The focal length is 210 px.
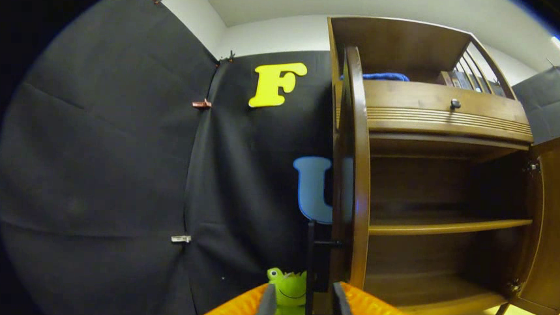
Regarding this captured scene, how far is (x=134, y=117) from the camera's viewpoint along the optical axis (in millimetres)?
589

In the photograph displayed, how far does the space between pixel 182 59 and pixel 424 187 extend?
121.1 centimetres

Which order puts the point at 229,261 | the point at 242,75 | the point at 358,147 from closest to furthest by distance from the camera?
the point at 358,147 → the point at 229,261 → the point at 242,75

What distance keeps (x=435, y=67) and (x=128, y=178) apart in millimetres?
1325

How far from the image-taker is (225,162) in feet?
3.132

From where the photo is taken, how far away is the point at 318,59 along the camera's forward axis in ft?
3.461

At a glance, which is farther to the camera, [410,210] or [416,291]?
[410,210]

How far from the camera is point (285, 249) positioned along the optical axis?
83.8 centimetres

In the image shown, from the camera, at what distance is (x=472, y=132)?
12.55 inches

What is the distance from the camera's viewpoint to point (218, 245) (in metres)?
0.861

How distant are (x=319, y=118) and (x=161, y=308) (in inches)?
46.15

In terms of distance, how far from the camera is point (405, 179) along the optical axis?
0.661m

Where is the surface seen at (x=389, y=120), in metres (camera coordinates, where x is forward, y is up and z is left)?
(0.396, 0.096, -0.229)

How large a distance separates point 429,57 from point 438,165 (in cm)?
54.8

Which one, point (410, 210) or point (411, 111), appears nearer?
point (411, 111)

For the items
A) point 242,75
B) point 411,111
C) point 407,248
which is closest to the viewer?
point 411,111

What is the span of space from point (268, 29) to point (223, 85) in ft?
2.360

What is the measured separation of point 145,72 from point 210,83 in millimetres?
494

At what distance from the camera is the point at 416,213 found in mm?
621

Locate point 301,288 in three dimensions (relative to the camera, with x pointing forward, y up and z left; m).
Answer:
(0.441, -0.385, -0.049)

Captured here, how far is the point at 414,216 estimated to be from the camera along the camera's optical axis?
0.621 m

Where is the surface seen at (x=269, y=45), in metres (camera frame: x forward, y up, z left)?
(1.208, 0.855, 0.090)

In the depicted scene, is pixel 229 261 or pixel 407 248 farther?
pixel 229 261
